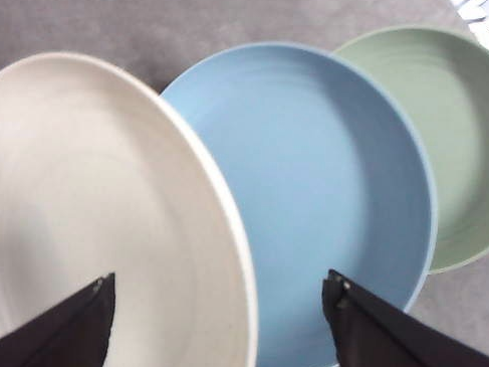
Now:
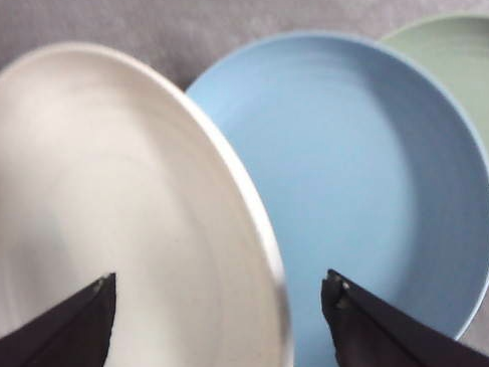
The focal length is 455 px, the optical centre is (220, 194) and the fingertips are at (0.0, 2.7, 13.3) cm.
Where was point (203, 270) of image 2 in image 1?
[180, 254]
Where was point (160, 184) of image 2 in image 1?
[140, 179]
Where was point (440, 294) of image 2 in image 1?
[387, 280]
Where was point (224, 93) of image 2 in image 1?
[196, 95]
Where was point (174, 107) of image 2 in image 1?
[153, 110]
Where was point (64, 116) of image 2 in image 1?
[52, 117]
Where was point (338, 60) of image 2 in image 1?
[299, 69]
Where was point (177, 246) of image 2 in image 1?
[156, 237]
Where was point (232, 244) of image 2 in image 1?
[206, 235]
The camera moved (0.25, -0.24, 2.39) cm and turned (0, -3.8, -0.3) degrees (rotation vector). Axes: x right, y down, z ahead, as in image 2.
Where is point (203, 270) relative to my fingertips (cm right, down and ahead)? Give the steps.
Same point in image 1: (180, 254)
Lens distortion: small
With the camera's turn undone = (180, 254) rotated by (0, 3.8, 0.3) degrees = (210, 254)
Disparity in y = 254 - 270 = -16 px
Pixels from centre = 254 - 194 = 60 px
Depth = (focal length * move down - pixels from centre * move ahead) / disparity = (455 * (-0.24) - 60 * 2.39) / (-16) = (-109.2 - 143.4) / (-16) = -252.6 / (-16) = 15.8 cm
Right of the camera = (x - centre x) * depth / focal length = (203 - 220) * 15.8 / 455 = -0.6 cm
Down from the camera = (y - centre y) * depth / focal length = (270 - 194) * 15.8 / 455 = 2.6 cm
From the fingertips = (right, down, depth) - fingertips = (-0.6, 2.6, 15.8) - (0.0, 2.7, 13.3) = (-0.6, -0.1, 2.5) cm
Between the fingers? no
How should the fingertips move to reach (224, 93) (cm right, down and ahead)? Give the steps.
Same point in image 1: (196, 95)
Lens distortion: small
With the camera's turn undone = (196, 95) rotated by (0, 3.8, 0.3) degrees = (227, 95)
Disparity in x = 227 - 224 = 3 px, too small to triangulate
Depth ≈ 28.3 cm
Right of the camera = (x - centre x) * depth / focal length = (224 - 220) * 28.3 / 455 = 0.2 cm
Down from the camera = (y - centre y) * depth / focal length = (93 - 194) * 28.3 / 455 = -6.3 cm
From the fingertips = (right, down, depth) - fingertips = (0.2, -6.3, 28.3) - (0.0, 2.7, 13.3) = (0.2, -9.0, 15.0) cm
Between the fingers? no
